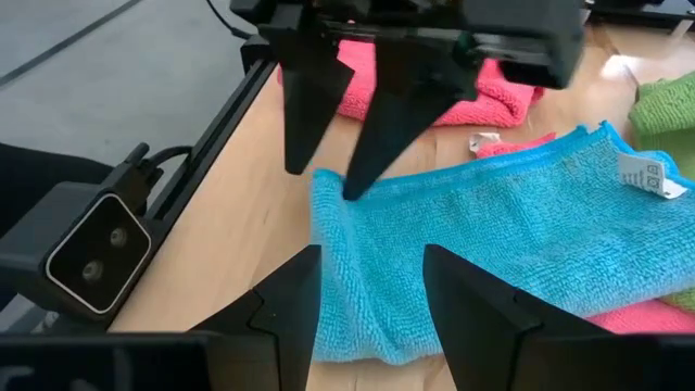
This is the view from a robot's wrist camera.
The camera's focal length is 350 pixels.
How far sideways must you move the gripper to be aligned with the sky-blue towel at [478, 250]? Tell me briefly.
Answer: 60 millimetres to the right or so.
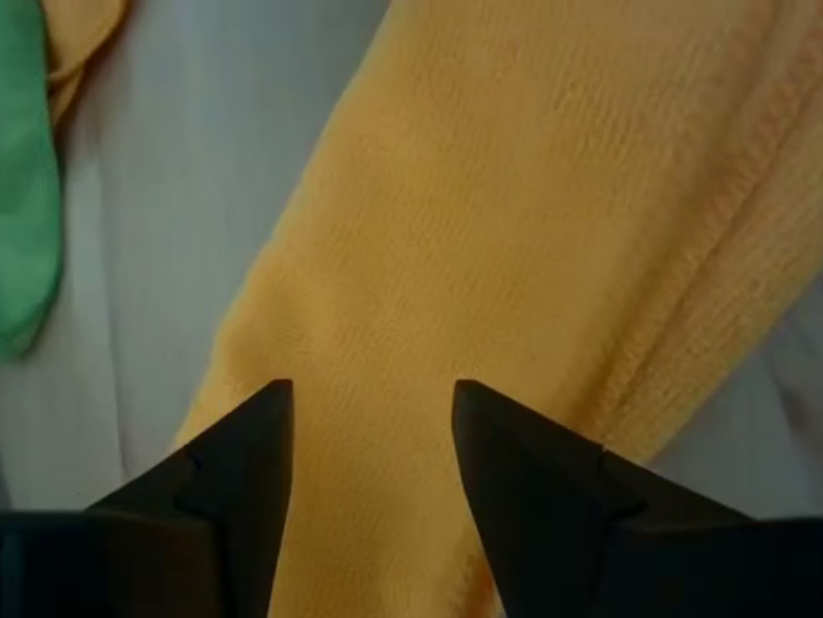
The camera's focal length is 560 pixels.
How far sideways must you move the gripper to be aligned with the folded orange towel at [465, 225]? Tell me briefly.
Answer: 19 millimetres to the right or so.
